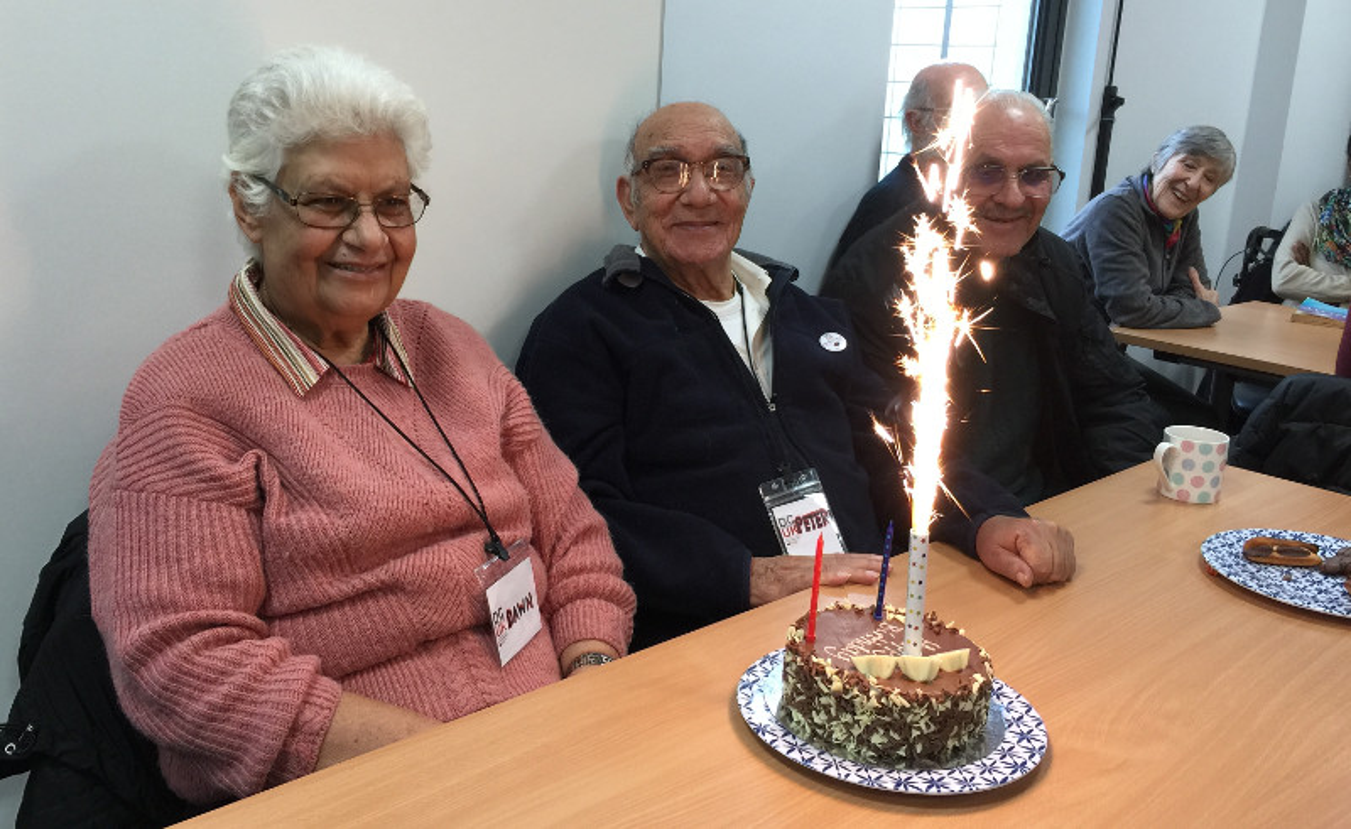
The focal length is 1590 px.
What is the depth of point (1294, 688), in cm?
139.6
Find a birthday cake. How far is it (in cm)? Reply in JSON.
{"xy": [882, 689], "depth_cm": 122.2}
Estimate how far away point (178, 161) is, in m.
1.697
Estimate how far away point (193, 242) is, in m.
1.731
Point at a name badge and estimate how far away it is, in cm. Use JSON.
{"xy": [510, 603], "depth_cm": 157.4}
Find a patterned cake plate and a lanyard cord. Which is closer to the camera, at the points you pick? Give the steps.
Patterned cake plate: at (960, 779), depth ≈ 121.9 cm
Lanyard cord: at (470, 502), depth ≈ 157.2 cm
Comparison: 121.9 < 157.2
Answer: patterned cake plate
